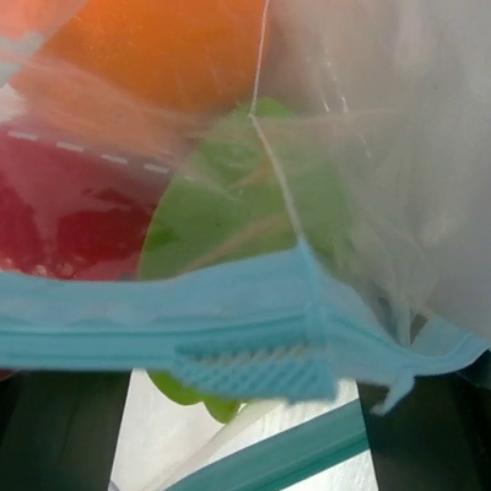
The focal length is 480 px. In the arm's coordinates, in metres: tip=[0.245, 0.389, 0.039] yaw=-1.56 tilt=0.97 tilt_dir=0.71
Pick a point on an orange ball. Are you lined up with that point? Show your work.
Orange ball: pixel (170, 31)
Spot straight below the gripper: (288, 270)
Gap right in the image ≈ -0.022 m
Gap up in the image ≈ 0.076 m
Image right, in the arm's axes = (cos(yaw), sin(yaw)) = (cos(-1.56), sin(-1.56)) = (0.011, -1.000)
Image up, in the arm's axes = (-sin(yaw), cos(yaw)) = (1.000, 0.011)
Move = gap right × image right + gap up × image up = -0.022 × (0.011, -1.000) + 0.076 × (1.000, 0.011) = (0.076, 0.023) m
Goal = tip + move = (0.245, 0.389) + (0.076, 0.023) = (0.321, 0.412) m
Distance to move = √(0.076² + 0.023²) = 0.079 m
Lined up (within 0.02 m)? 0.079 ≥ 0.02, so no
